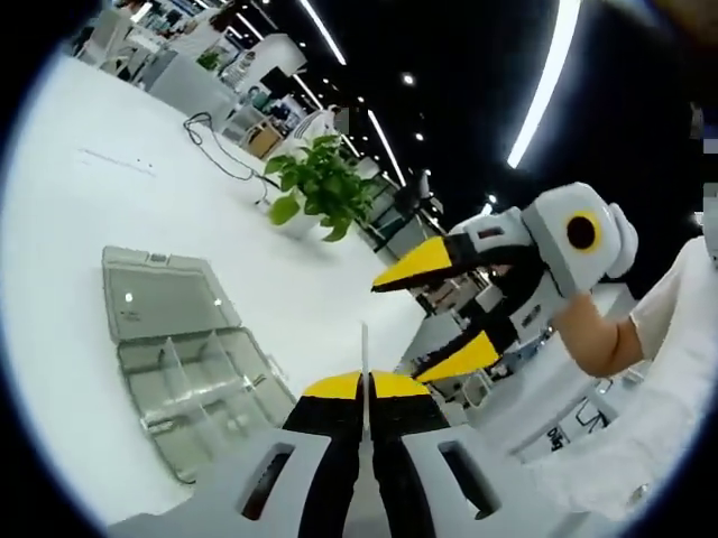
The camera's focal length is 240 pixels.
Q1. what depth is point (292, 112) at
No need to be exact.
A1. 417 centimetres

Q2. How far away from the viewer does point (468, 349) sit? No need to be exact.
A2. 11 centimetres

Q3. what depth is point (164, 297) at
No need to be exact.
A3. 19 centimetres

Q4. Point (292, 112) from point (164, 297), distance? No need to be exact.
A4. 542 centimetres

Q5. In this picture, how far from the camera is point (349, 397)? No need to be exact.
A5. 8 centimetres

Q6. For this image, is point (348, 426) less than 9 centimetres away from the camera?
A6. Yes

